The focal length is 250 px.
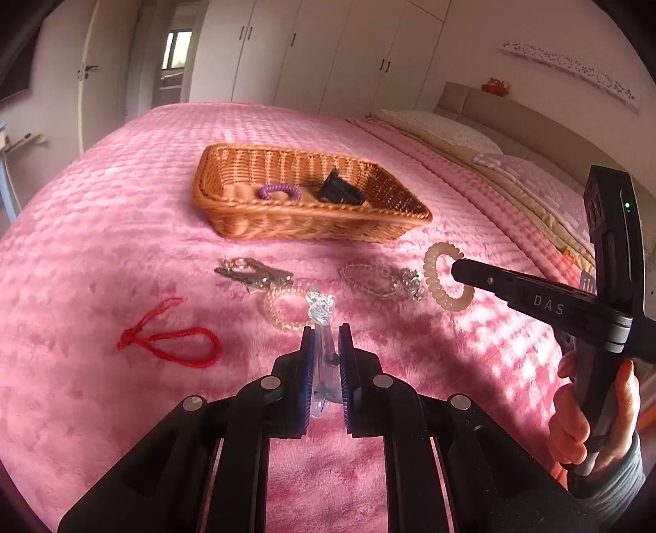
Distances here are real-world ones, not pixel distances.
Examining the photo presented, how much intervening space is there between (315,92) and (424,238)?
6.607ft

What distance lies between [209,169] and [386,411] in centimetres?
29.7

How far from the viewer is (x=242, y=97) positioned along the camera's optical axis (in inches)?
62.43

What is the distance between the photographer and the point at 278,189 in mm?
326

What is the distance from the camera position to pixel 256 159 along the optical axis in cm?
34.3

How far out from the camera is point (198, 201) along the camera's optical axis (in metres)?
0.197

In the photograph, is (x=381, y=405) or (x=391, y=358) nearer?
(x=381, y=405)

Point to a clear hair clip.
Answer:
(321, 312)

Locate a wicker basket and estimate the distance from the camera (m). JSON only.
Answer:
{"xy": [312, 224], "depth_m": 0.266}

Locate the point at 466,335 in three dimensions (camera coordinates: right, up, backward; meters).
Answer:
(0.151, -0.070, -0.240)

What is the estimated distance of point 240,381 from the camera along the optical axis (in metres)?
0.150

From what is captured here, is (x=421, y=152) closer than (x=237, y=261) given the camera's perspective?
No

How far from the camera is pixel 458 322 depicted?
9.92 inches

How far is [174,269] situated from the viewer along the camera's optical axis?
0.204 metres

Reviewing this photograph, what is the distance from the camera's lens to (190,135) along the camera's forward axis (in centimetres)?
50.5

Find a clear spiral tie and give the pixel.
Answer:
(283, 308)

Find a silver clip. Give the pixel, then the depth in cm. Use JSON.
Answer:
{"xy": [254, 275], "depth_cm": 22.9}

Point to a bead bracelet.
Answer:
[369,275]

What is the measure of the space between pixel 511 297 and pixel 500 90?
1.982 meters

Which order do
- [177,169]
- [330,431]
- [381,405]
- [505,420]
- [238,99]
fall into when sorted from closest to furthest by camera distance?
[381,405] < [330,431] < [505,420] < [177,169] < [238,99]

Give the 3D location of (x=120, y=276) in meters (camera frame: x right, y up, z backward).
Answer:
(-0.191, -0.005, -0.175)

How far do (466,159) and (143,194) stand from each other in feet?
3.632

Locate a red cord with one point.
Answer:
(172,340)
